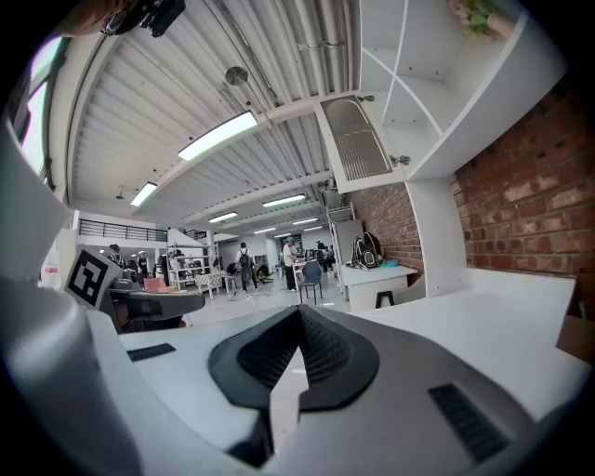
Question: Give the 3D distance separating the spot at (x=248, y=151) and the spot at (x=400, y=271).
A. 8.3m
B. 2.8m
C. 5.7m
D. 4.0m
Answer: B

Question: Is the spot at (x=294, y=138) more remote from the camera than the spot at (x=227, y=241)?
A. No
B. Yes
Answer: A

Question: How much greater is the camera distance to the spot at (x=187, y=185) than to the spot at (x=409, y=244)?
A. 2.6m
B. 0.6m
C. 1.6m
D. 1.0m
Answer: C

